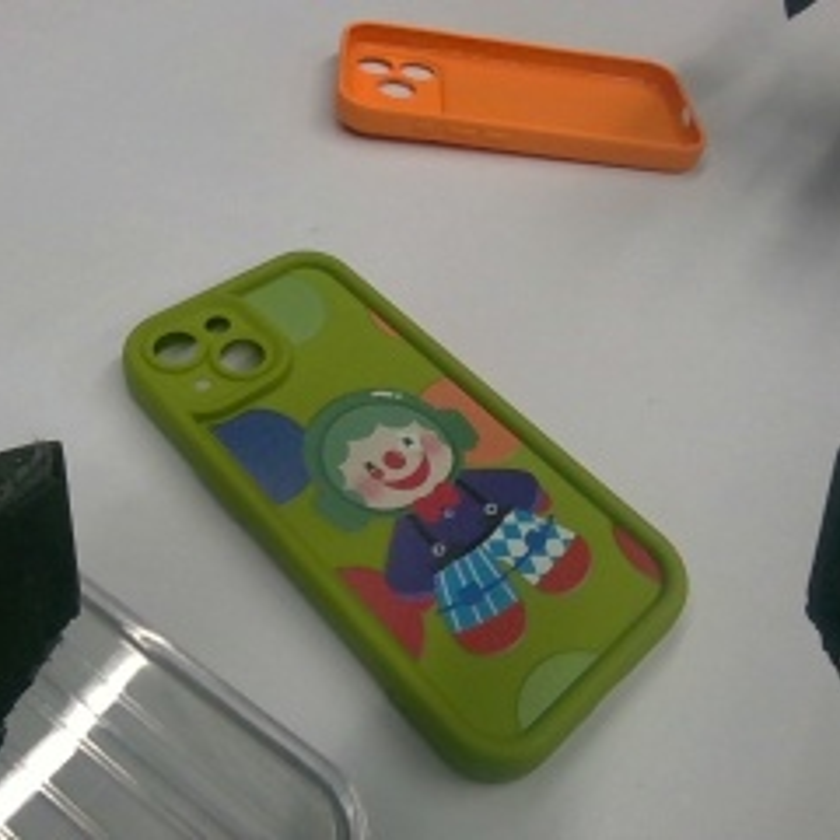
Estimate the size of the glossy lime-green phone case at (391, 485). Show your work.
Physical span ≈ 15.0 cm
Edge pixels: (200, 294), (601, 695)
Span in the image = sqrt((601 - 200)^2 + (695 - 294)^2) = 567 px
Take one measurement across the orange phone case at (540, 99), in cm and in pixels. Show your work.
Physical span ≈ 15.6 cm
Edge pixels: (341, 74), (699, 119)
Span in the image = sqrt((699 - 341)^2 + (119 - 74)^2) = 361 px
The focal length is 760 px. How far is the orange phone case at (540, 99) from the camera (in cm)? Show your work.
Distance = focal length * physical span / span in the image = 760 * 15.6 / 361 = 32.8 cm
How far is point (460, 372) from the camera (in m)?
0.216
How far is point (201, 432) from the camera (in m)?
0.195
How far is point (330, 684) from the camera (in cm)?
17.0
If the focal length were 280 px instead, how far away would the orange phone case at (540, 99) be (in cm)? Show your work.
Distance = focal length * physical span / span in the image = 280 * 15.6 / 361 = 12.1 cm
